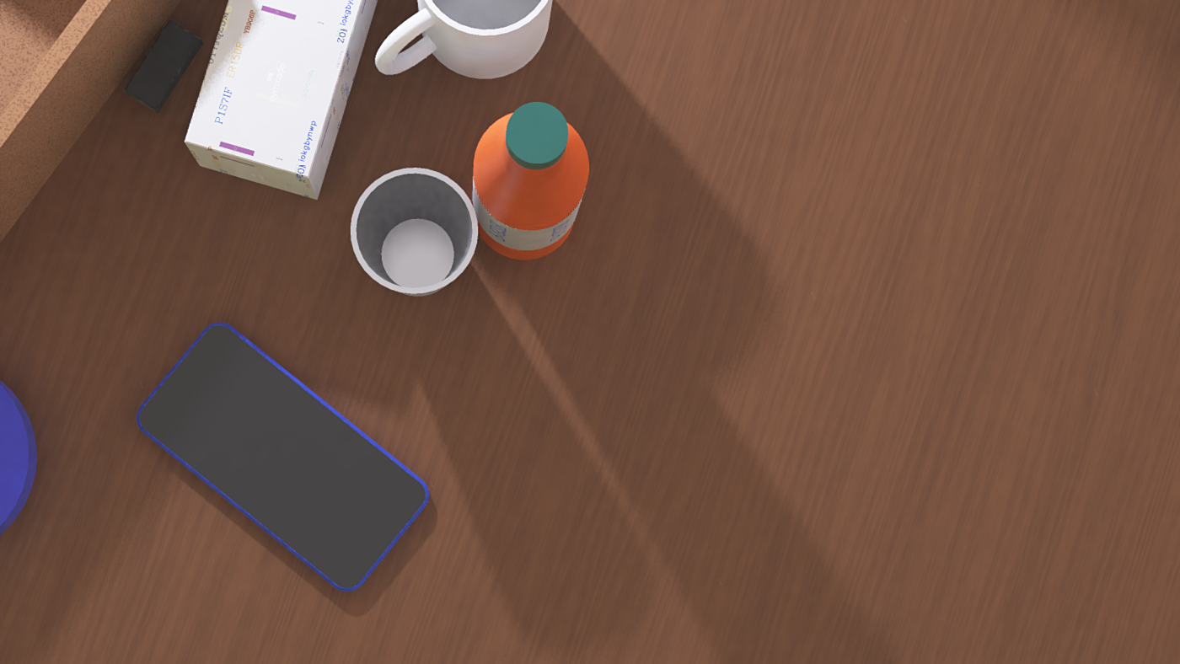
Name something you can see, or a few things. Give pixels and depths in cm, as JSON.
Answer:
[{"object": "mug", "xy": [468, 42], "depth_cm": 123.5}, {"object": "phone", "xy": [282, 457], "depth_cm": 128.4}]

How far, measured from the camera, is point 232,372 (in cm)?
128.8

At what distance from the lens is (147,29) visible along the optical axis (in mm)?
1290

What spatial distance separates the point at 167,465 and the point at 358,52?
0.851ft

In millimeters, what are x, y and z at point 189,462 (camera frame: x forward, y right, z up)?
(1281, -226, -73)

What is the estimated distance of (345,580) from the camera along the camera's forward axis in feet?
4.197

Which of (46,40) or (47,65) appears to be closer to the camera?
(47,65)

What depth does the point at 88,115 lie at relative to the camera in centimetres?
129.5

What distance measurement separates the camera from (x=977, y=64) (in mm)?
1339

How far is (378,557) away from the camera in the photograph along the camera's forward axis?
4.205 ft

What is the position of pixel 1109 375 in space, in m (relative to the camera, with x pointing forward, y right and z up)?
(1.324, 0.303, -0.025)

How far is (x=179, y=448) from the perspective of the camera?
1.282 m

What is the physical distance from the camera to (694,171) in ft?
4.340

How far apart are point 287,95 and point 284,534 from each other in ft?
0.809

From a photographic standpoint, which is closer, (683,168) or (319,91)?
(319,91)

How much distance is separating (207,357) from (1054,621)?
0.508m

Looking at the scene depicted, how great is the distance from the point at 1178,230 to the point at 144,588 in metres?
0.633

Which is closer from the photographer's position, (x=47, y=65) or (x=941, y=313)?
(x=47, y=65)
